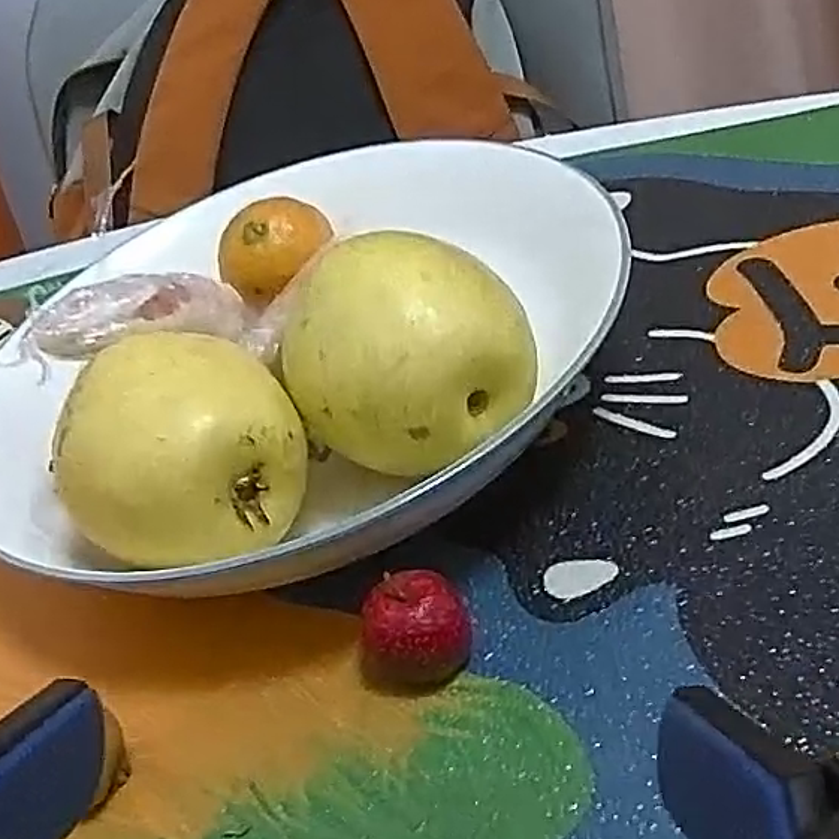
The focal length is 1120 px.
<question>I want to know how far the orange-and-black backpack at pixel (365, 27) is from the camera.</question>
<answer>It's 26.6 in away.</answer>
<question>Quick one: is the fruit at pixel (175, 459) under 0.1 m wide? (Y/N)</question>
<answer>Y.</answer>
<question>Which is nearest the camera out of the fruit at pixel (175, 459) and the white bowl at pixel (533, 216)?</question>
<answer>Closer: the fruit</answer>
